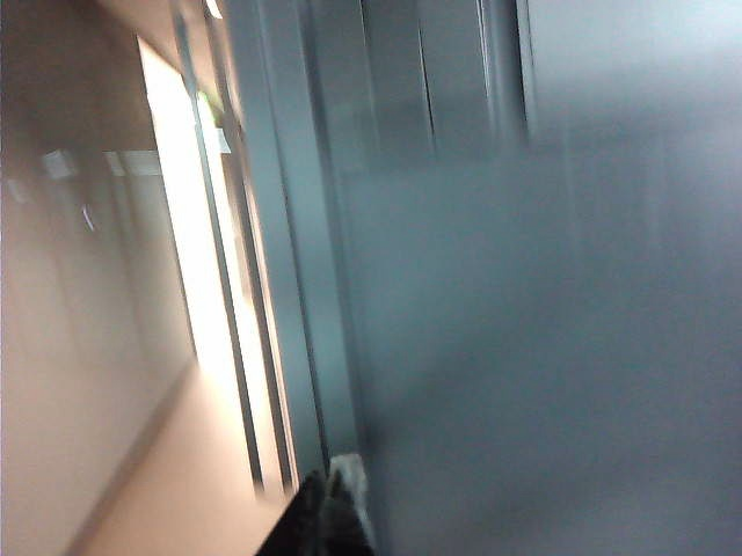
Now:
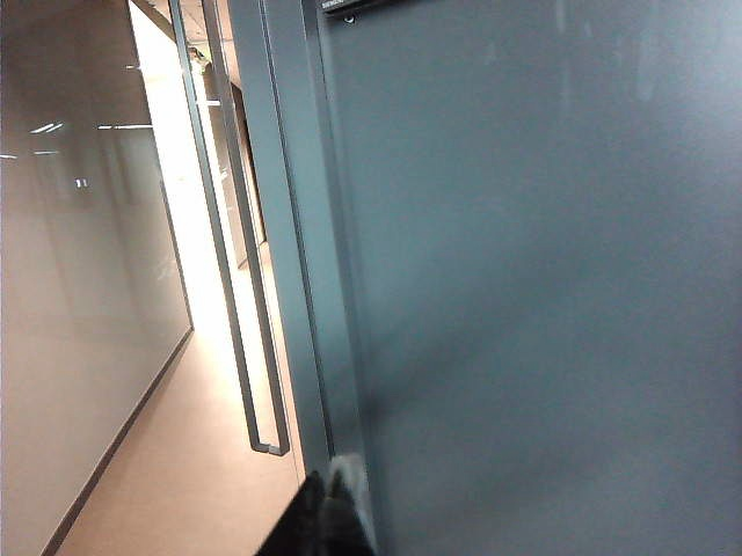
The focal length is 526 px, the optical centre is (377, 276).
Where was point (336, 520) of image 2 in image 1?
on the gripper
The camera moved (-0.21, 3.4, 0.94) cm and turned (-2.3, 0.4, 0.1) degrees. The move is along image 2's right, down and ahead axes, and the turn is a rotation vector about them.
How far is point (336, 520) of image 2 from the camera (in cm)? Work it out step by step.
Same point in image 1: it moves with the camera, so can't triangulate
Depth ≈ 8.0 cm
